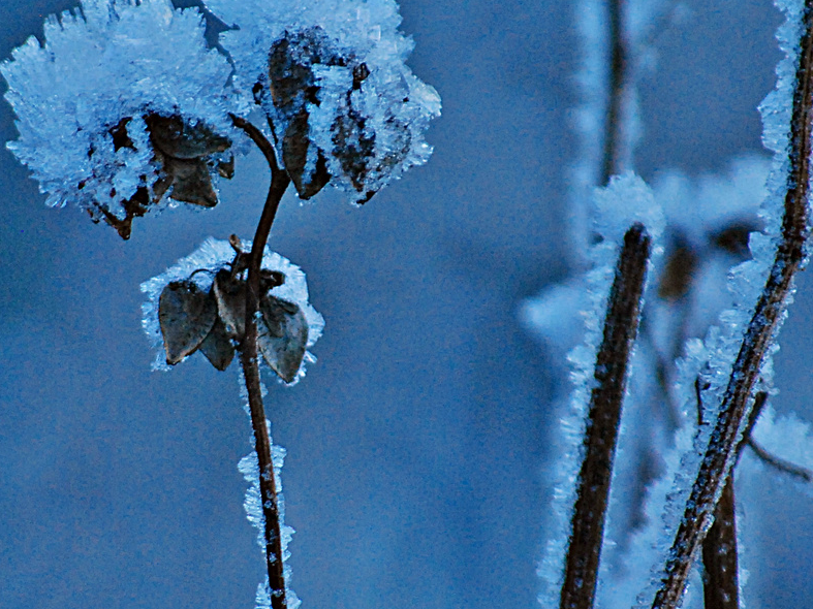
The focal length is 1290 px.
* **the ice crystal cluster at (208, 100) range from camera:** 9.9 cm.
